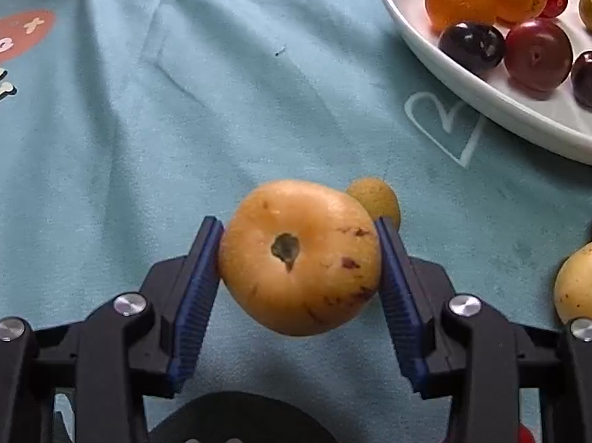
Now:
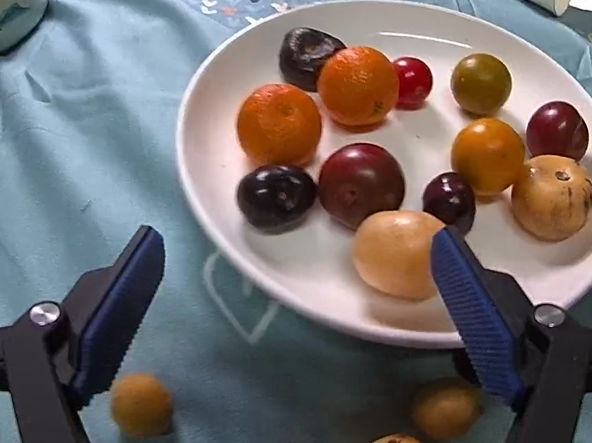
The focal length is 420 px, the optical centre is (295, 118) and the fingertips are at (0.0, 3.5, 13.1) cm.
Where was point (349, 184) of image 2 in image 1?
[535, 46]
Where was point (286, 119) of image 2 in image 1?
out of view
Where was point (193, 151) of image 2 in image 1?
[398, 9]
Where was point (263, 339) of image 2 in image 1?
[470, 164]
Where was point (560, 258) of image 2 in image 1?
out of view
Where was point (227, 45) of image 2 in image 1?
out of view
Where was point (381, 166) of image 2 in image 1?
[558, 32]
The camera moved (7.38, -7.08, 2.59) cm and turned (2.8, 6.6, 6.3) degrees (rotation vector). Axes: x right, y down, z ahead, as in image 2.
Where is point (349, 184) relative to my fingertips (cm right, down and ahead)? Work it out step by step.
Match in image 1: (535, 46)
Lens distortion: too large to triangulate
Depth ≈ 17.4 cm
Right of the camera = (x − centre x) × depth ÷ focal length = (349 − 295) × 17.4 ÷ 420 = 2.2 cm
Down from the camera = (y − centre y) × depth ÷ focal length = (184 − 118) × 17.4 ÷ 420 = 2.7 cm
From the fingertips = (right, down, depth) − fingertips = (2.2, 2.7, 17.4) − (0.0, 3.5, 13.1) = (2.2, -0.8, 4.3) cm
Between the fingers? no
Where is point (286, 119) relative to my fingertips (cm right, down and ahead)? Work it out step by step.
Match in image 1: out of view, so can't triangulate
Depth ≈ 20.6 cm
Right of the camera = (x − centre x) × depth ÷ focal length = (286 − 295) × 20.6 ÷ 420 = -0.4 cm
Down from the camera = (y − centre y) × depth ÷ focal length = (119 − 118) × 20.6 ÷ 420 = 0.0 cm
From the fingertips = (right, down, depth) − fingertips = (-0.4, 0.0, 20.6) − (0.0, 3.5, 13.1) = (-0.4, -3.5, 7.5) cm
Between the fingers? no
